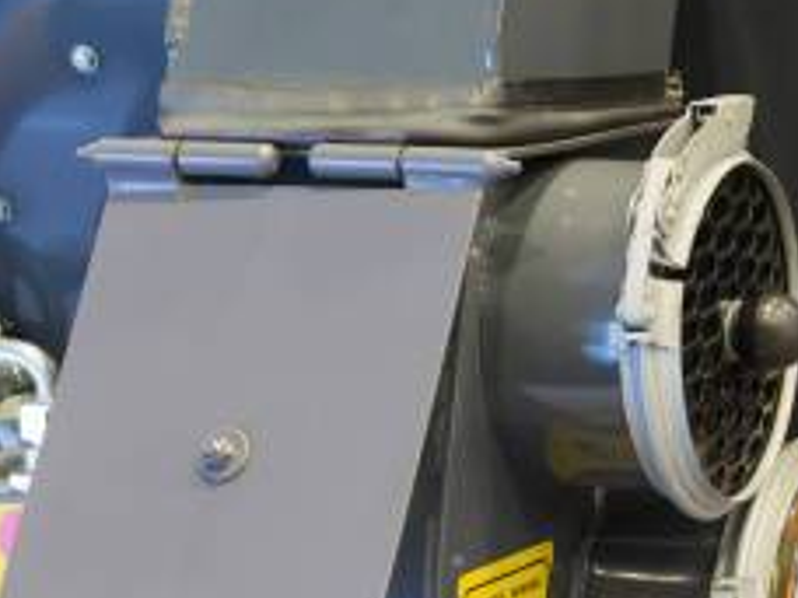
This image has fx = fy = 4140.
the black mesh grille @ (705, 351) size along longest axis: 0.13 m
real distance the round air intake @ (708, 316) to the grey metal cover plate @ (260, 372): 0.19 m
